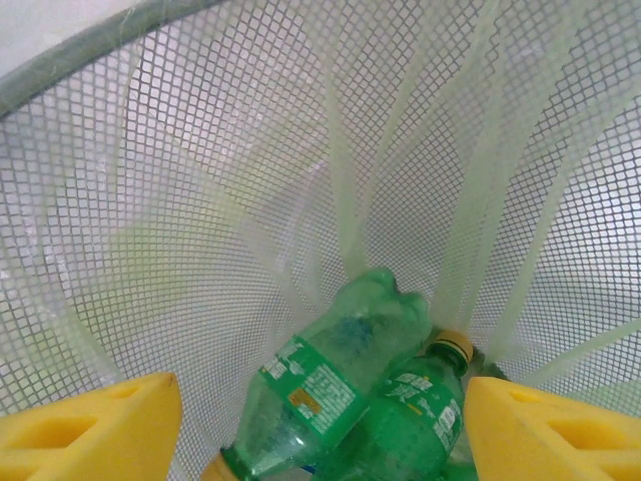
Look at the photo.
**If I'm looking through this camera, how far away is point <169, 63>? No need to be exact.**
I'd estimate 128 millimeters.

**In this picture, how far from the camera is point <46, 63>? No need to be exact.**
111 millimeters, roughly.

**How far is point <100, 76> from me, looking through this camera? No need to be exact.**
Somewhere near 119 millimeters.

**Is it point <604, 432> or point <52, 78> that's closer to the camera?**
Pretty sure it's point <604, 432>.

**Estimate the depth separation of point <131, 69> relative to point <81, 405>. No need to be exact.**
Estimated 50 millimeters.

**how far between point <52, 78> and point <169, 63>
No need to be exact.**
They're about 34 millimeters apart.

